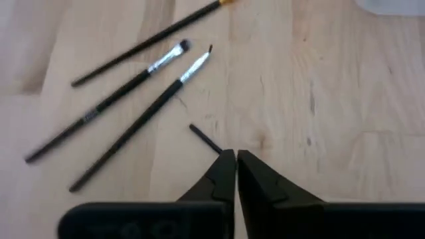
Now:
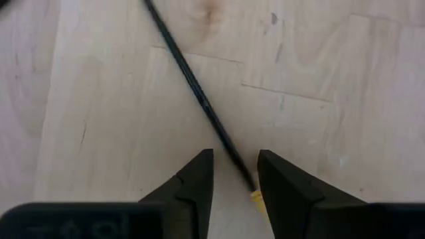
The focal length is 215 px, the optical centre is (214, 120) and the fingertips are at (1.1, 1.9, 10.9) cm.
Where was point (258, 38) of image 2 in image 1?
[301, 157]
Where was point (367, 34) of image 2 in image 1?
[378, 145]
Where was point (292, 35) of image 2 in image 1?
[325, 152]
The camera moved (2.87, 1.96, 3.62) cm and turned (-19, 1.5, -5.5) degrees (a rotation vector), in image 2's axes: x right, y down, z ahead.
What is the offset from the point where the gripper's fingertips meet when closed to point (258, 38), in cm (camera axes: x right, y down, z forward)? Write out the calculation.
Match in image 1: (301, 157)
Lens distortion: small
Without the rotation = (301, 157) rotated by (19, -1.5, 5.5) degrees = (293, 93)
Parallax in y = 93 - 38 = 55 px
Pixels from centre = 93 - 120 = -27 px
Depth = (focal length * move down - pixels from centre * move ahead) / parallax = (215 * 1.96 - (-27) * 3.62) / 55 = (421.4 - (-97.74)) / 55 = 519.14 / 55 = 9.4 cm
Right of the camera = (x - centre x) * depth / focal length = (258 - 214) * 9.4 / 215 = 1.9 cm
Down from the camera = (y - centre y) * depth / focal length = (38 - 120) * 9.4 / 215 = -3.6 cm
Offset = (right, down, depth) - fingertips = (1.9, -3.6, 9.4) - (1.1, 1.9, 10.9) = (0.8, -5.5, -1.5) cm
Between the fingers? no
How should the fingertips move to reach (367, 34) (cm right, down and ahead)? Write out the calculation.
Match in image 1: (378, 145)
Lens distortion: small
Without the rotation = (378, 145) rotated by (19, -1.5, 5.5) degrees = (370, 89)
Parallax in y = 89 - 34 = 55 px
Pixels from centre = 89 - 120 = -31 px
Depth = (focal length * move down - pixels from centre * move ahead) / parallax = (215 * 1.96 - (-31) * 3.62) / 55 = (421.4 - (-112.22)) / 55 = 533.62 / 55 = 9.7 cm
Right of the camera = (x - centre x) * depth / focal length = (367 - 214) * 9.7 / 215 = 6.9 cm
Down from the camera = (y - centre y) * depth / focal length = (34 - 120) * 9.7 / 215 = -3.9 cm
Offset = (right, down, depth) - fingertips = (6.9, -3.9, 9.7) - (1.1, 1.9, 10.9) = (5.8, -5.8, -1.2) cm
Between the fingers? no
